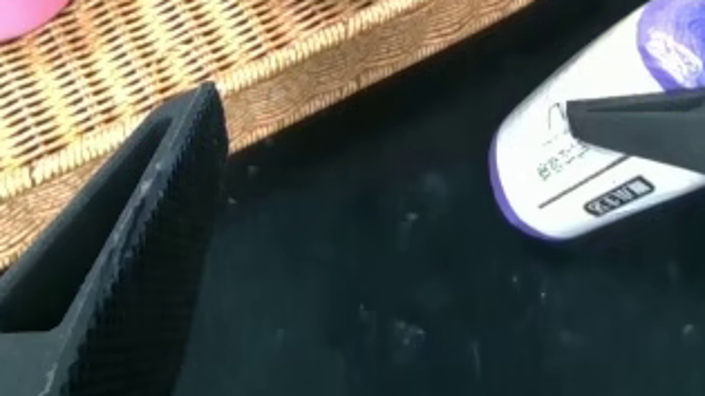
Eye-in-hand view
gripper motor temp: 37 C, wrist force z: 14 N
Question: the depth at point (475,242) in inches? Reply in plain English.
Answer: Maybe 13.4 inches.

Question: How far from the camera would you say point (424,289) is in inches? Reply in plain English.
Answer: Estimated at 13.1 inches.

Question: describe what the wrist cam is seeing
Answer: Two black gripper fingers over a dark, scuffed surface, with a woven wicker item and a bit of something pink at the upper left, and a white and purple container with printed text on the right.

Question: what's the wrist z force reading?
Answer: The wrist z force is 14 N.

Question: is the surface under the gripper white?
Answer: No, the surface is dark, close to black.

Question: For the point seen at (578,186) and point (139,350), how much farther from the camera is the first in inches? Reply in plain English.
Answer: Around 6.9 inches deeper.

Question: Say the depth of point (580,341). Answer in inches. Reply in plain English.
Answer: 12.9 inches from the camera.

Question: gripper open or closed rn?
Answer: Open

